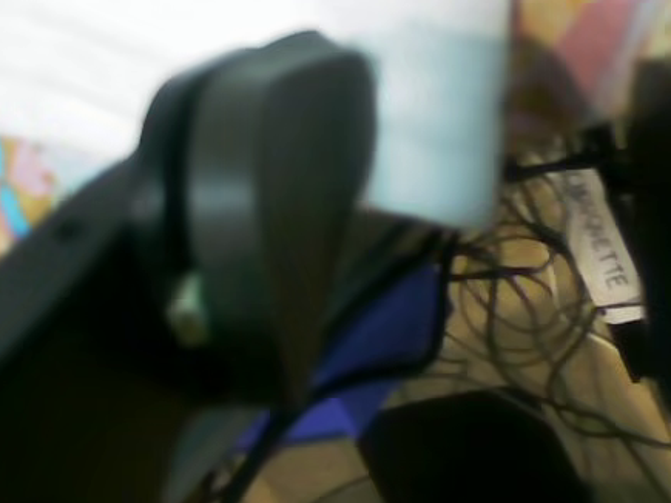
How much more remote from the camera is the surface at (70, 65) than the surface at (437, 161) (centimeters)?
approx. 2.4cm
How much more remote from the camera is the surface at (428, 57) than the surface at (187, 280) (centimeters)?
approx. 2.5cm
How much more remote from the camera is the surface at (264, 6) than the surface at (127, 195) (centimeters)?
approx. 3.4cm
